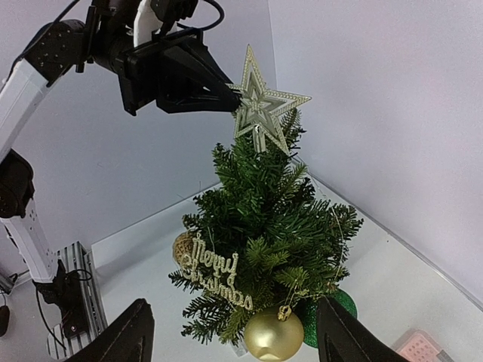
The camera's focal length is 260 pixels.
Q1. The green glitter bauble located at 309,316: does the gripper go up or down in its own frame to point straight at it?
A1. down

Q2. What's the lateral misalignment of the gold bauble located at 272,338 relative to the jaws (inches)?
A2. right by 1.3

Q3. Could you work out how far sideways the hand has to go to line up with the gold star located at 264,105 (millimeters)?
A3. right by 24

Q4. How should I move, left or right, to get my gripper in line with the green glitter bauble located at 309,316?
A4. right

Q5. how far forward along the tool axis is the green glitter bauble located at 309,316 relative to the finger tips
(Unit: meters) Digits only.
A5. 0.094

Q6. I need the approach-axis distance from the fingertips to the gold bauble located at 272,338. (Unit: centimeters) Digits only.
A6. 5.5

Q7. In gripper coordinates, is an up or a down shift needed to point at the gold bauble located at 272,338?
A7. down

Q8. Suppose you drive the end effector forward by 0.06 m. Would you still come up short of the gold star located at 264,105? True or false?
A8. True

